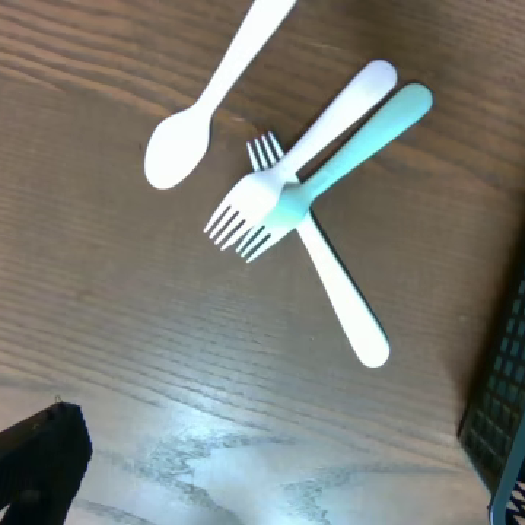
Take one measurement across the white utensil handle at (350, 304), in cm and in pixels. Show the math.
True size: about 10.7 cm
Edges: (306, 216), (381, 365)
Size in pixels = sqrt((381 - 306)^2 + (365 - 216)^2) = 167 px
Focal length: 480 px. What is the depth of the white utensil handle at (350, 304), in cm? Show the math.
Distance from the camera = focal length * true size / size in pixels = 480 * 10.7 / 167 = 30.8 cm
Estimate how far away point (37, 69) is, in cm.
29.3
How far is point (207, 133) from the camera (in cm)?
29.7
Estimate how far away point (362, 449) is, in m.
0.306
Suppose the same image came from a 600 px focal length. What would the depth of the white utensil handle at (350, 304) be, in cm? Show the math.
Distance from the camera = focal length * true size / size in pixels = 600 * 10.7 / 167 = 38.4 cm
